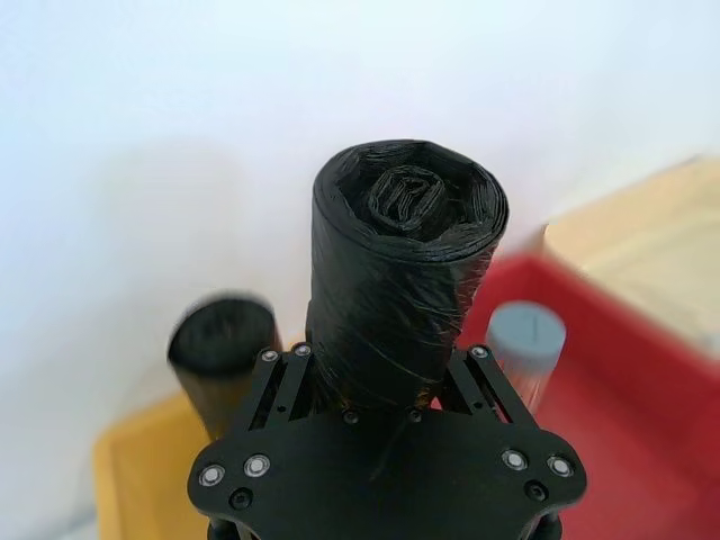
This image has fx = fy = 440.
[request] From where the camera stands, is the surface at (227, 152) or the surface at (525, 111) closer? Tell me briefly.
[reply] Closer: the surface at (227, 152)
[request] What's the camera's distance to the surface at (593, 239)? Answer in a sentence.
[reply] The depth is 18.9 inches.
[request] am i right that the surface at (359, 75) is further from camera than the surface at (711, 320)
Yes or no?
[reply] no
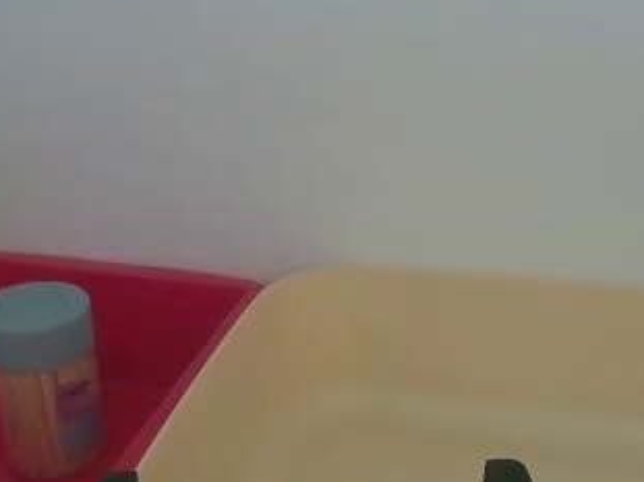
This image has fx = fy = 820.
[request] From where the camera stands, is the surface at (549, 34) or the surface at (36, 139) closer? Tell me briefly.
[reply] Closer: the surface at (549, 34)
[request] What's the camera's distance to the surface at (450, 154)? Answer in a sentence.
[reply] The depth is 15.1 inches.
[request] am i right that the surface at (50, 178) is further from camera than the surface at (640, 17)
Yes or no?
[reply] yes
